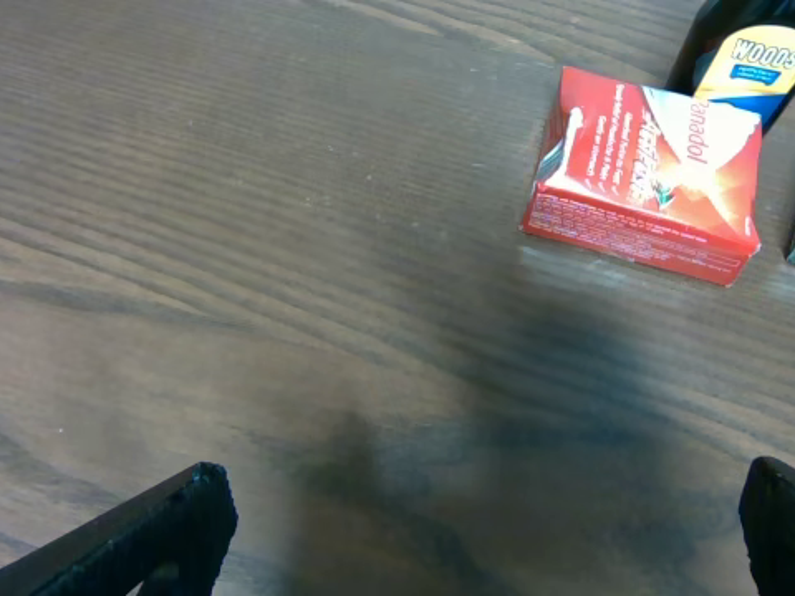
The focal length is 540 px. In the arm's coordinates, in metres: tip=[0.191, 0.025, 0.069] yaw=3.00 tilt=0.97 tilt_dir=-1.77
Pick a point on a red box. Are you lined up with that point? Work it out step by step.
Red box: pixel (645, 174)
Where the gripper would land if lowered vertically: (448, 537)
Offset right in the picture ≈ 0.068 m
Offset up in the picture ≈ 0.122 m
Picture right, in the arm's axes = (cos(yaw), sin(yaw)) = (cos(3.00), sin(3.00)) = (-0.990, 0.141)
Picture up, in the arm's axes = (-sin(yaw), cos(yaw)) = (-0.141, -0.990)
Move = offset right × picture right + offset up × picture up = 0.068 × (-0.990, 0.141) + 0.122 × (-0.141, -0.990) = (-0.085, -0.111) m
New position = tip + move = (0.191, 0.025) + (-0.085, -0.111) = (0.106, -0.086) m
Distance to move = √((-0.085)² + (-0.111)²) = 0.140 m
Lined up (within 0.02 m)? 0.140 ≥ 0.02, so no
